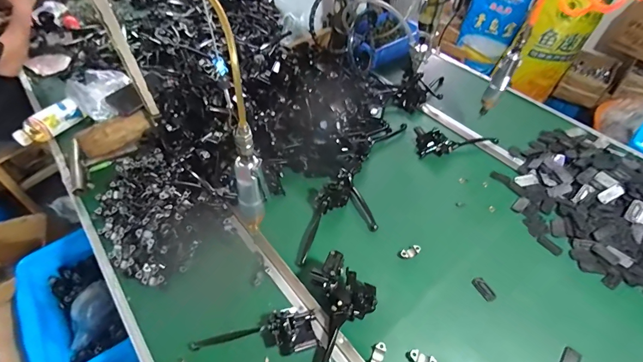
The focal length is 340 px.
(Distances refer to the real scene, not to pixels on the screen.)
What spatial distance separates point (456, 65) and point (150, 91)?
988 mm

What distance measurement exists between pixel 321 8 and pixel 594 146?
0.950 m

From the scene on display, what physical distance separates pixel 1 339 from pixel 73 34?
45.62 inches

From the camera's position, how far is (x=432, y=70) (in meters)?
1.165

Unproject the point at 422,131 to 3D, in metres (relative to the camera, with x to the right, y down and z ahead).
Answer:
(0.289, -0.143, 0.982)

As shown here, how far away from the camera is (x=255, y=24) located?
1405 mm

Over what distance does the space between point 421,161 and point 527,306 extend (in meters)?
0.420

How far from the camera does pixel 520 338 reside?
0.617m

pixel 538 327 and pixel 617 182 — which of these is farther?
pixel 617 182

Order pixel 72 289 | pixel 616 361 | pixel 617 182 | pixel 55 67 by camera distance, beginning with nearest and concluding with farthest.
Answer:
pixel 616 361
pixel 617 182
pixel 72 289
pixel 55 67

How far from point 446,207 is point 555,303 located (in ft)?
0.946

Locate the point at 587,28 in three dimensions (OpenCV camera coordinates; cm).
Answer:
(141.8, -81.4, 183.0)

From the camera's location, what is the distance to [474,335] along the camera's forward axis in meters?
0.631

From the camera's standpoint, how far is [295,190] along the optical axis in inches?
33.98

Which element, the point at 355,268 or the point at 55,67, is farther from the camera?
the point at 55,67

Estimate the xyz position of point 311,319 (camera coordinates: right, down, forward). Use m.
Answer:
(-0.019, 0.258, 0.642)

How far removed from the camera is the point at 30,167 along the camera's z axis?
6.093 feet

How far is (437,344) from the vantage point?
62.4 cm

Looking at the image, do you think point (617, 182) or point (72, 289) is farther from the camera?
point (72, 289)

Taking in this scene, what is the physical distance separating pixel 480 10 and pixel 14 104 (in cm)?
241.7

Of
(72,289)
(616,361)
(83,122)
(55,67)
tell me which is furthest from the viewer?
(55,67)

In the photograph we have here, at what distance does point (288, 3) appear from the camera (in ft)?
5.034

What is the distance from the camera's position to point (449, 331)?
0.636m
